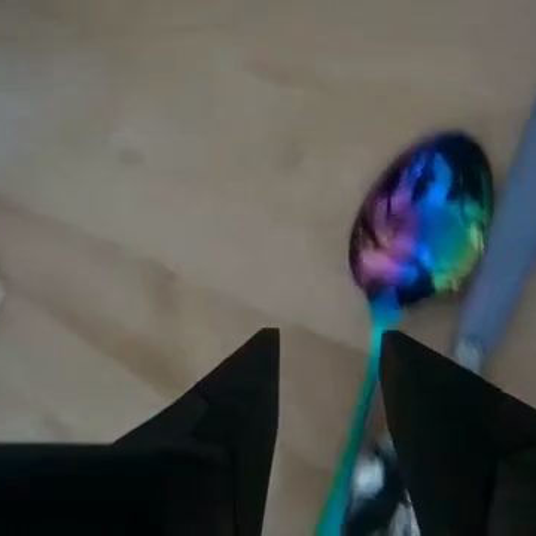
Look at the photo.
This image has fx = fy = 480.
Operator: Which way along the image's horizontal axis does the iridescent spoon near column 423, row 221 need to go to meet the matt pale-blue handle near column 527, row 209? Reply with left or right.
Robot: right
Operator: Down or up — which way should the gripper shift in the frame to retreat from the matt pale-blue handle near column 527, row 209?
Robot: down
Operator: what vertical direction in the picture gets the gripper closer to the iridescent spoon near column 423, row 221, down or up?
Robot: up
